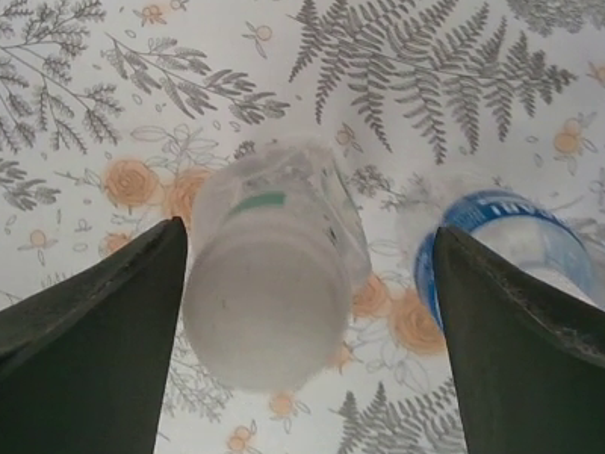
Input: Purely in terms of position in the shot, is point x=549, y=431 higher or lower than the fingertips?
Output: lower
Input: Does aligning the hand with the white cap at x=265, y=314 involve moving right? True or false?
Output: false
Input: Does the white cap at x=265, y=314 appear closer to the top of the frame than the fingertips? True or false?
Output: false
